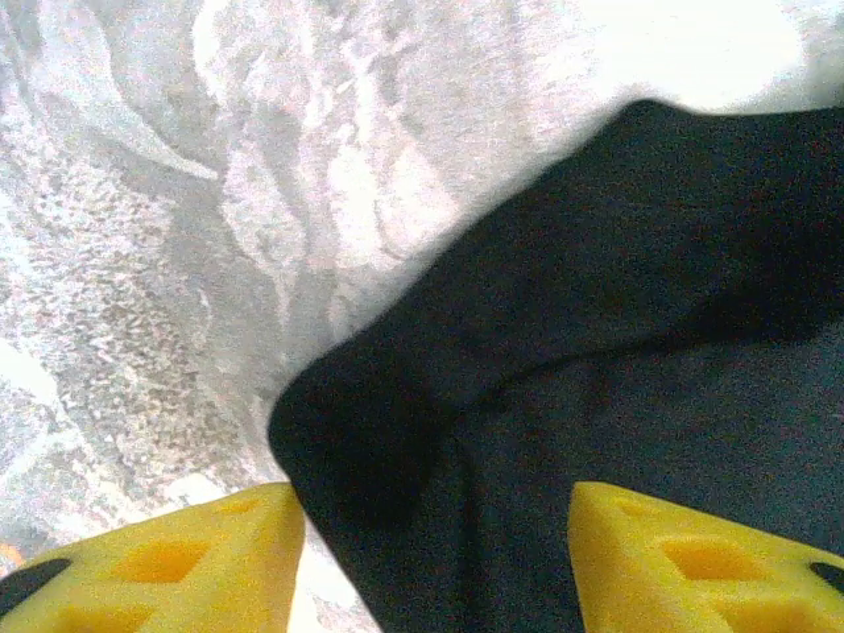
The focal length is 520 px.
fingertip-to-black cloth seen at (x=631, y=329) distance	6.3 cm
